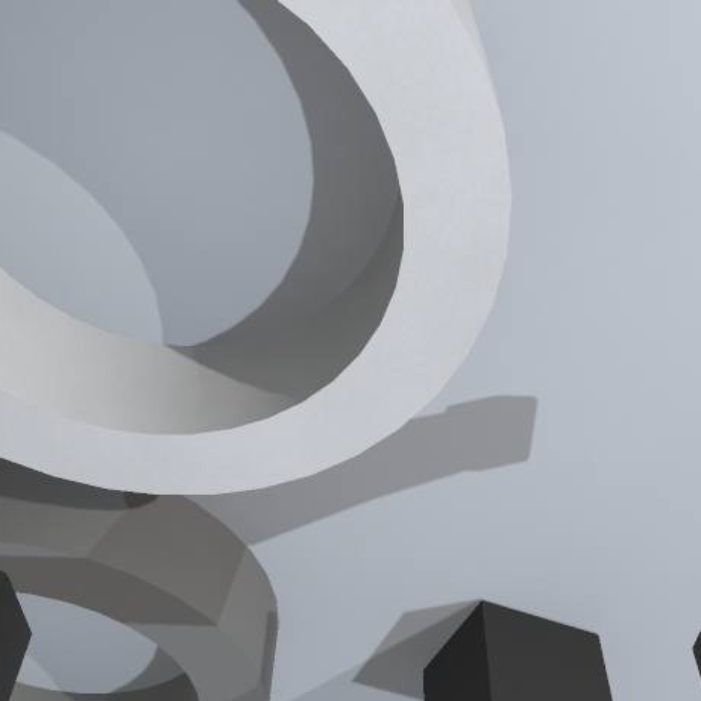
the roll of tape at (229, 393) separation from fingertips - 4 centimetres
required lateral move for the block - right
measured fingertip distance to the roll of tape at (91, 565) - 6 centimetres
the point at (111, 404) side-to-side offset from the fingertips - 4 centimetres to the left
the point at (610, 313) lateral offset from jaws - 4 centimetres to the right
